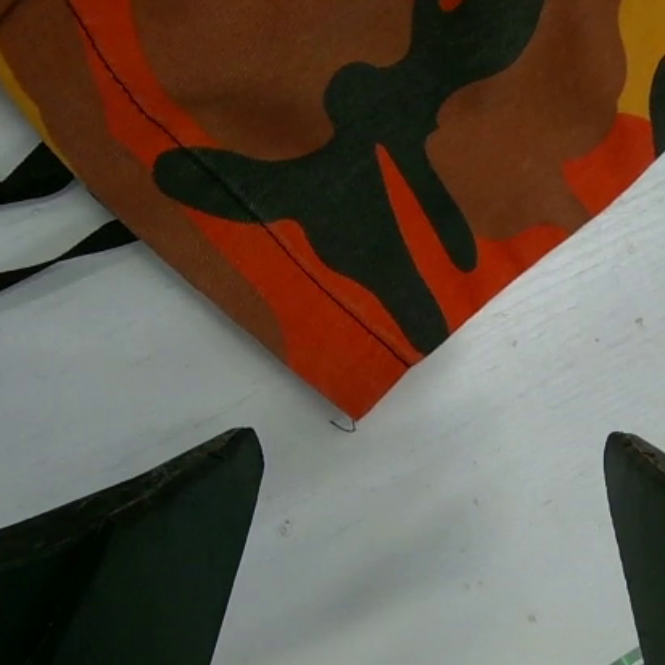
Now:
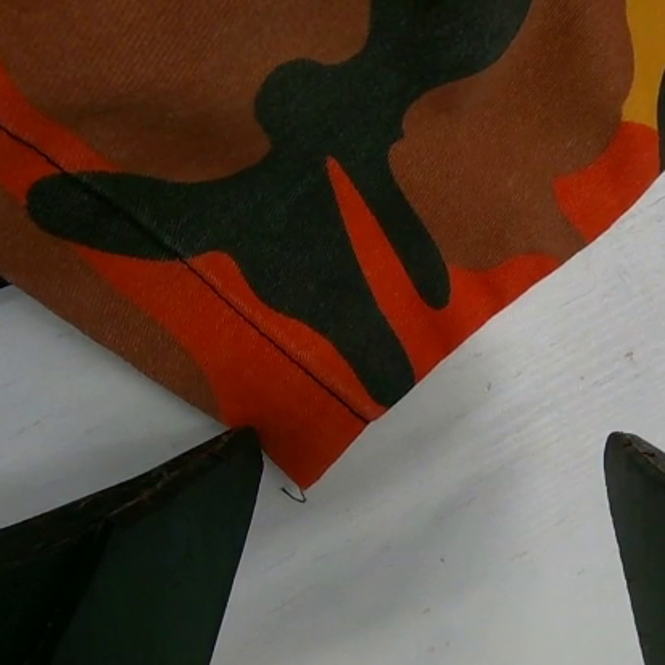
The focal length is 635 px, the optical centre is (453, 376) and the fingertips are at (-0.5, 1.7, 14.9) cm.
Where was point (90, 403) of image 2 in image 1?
[190, 340]
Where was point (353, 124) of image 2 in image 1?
[397, 117]
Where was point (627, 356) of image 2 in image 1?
[637, 322]
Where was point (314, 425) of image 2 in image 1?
[364, 366]
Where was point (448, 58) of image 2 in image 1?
[472, 62]
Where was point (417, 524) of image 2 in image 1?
[453, 464]
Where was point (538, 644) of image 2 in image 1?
[564, 592]
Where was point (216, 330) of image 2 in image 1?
[286, 283]
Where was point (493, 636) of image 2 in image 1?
[522, 580]
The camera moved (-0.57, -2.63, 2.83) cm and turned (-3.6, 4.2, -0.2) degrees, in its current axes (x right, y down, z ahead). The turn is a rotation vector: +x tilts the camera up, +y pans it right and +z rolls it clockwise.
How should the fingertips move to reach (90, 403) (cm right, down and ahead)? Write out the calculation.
Match in image 1: (190, 340)
Lens distortion: small
Without the rotation = (190, 340) rotated by (3.6, -4.2, 0.2) degrees = (132, 297)
Parallax in y = 297 - 403 = -106 px
Pixels from centre = 297 - 376 = -79 px
Depth = (focal length * move down - pixels from centre * move ahead) / parallax = (635 * (-2.63) - (-79) * 2.83) / (-106) = (-1670.05 - (-223.57)) / (-106) = -1446.48 / (-106) = 13.6 cm
Right of the camera = (x - centre x) * depth / focal length = (90 - 453) * 13.6 / 635 = -7.8 cm
Down from the camera = (y - centre y) * depth / focal length = (403 - 376) * 13.6 / 635 = 0.6 cm
From the fingertips = (right, down, depth) - fingertips = (-7.8, 0.6, 13.6) - (-0.5, 1.7, 14.9) = (-7.3, -1.1, -1.3) cm
Between the fingers? no
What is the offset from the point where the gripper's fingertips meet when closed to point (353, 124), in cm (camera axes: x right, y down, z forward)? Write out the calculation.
Match in image 1: (397, 117)
Lens distortion: small
Without the rotation = (397, 117) rotated by (3.6, -4.2, 0.2) degrees = (348, 66)
Parallax in y = 66 - 124 = -58 px
Pixels from centre = 66 - 376 = -310 px
Depth = (focal length * move down - pixels from centre * move ahead) / parallax = (635 * (-2.63) - (-310) * 2.83) / (-58) = (-1670.05 - (-877.3)) / (-58) = -792.75 / (-58) = 13.7 cm
Right of the camera = (x - centre x) * depth / focal length = (353 - 453) * 13.7 / 635 = -2.2 cm
Down from the camera = (y - centre y) * depth / focal length = (124 - 376) * 13.7 / 635 = -5.4 cm
From the fingertips = (right, down, depth) - fingertips = (-2.2, -5.4, 13.7) - (-0.5, 1.7, 14.9) = (-1.7, -7.1, -1.2) cm
Between the fingers? no
